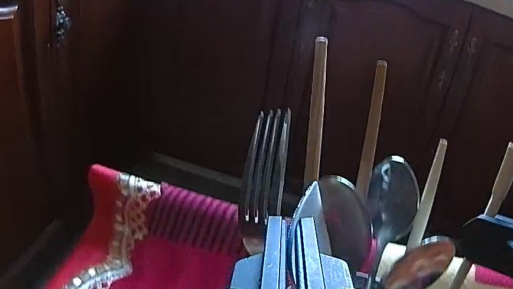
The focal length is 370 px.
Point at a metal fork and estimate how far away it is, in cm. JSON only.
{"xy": [265, 169], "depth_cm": 15.0}
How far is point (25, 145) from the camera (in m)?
0.608
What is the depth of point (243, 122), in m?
1.047
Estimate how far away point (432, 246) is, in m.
0.145
